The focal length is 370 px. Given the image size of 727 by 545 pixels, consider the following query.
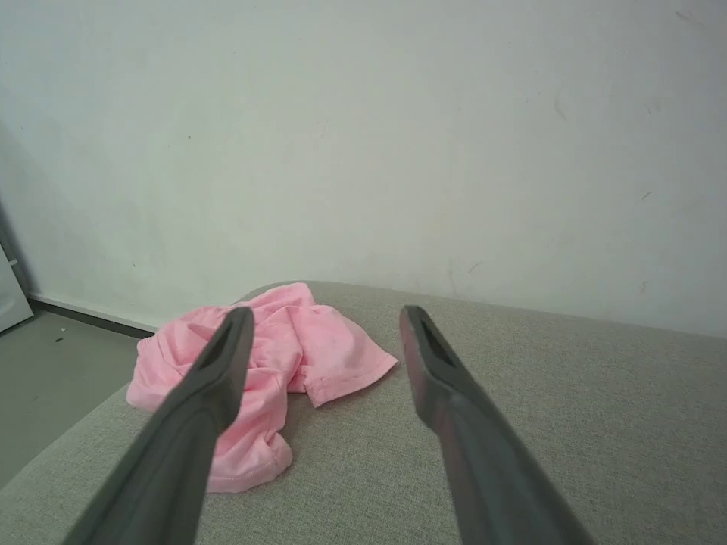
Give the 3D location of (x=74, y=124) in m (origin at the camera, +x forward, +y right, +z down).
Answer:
(0.723, -0.608, -0.312)

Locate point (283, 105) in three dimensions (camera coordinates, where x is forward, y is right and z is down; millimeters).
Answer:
(564, -125, -260)

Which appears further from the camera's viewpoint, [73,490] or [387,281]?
[387,281]

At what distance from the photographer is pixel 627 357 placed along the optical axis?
36.1cm

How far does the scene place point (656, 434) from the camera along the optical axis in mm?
277

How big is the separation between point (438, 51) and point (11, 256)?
4.406ft

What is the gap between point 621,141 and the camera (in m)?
0.45

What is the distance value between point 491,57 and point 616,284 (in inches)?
13.89

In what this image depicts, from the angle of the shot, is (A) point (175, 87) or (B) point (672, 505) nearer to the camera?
(B) point (672, 505)

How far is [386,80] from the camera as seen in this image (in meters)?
0.50

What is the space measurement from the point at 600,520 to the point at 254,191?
62.0 centimetres

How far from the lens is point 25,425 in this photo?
2.509ft

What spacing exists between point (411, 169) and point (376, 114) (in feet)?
0.31

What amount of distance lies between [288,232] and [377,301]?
26.0 centimetres

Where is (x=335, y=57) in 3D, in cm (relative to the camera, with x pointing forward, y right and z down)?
(50.6, -3.9, -30.1)

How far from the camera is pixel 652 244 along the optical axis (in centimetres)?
49.4

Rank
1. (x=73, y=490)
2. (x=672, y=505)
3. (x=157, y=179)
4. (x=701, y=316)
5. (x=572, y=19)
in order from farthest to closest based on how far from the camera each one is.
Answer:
(x=157, y=179), (x=701, y=316), (x=572, y=19), (x=73, y=490), (x=672, y=505)

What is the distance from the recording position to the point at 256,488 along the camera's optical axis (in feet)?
0.88

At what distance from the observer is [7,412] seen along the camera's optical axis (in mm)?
799

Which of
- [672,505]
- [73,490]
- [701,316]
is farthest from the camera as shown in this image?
[701,316]

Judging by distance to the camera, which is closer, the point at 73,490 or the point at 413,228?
the point at 73,490

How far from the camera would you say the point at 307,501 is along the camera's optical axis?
25.5 cm

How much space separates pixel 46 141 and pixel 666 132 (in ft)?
3.72
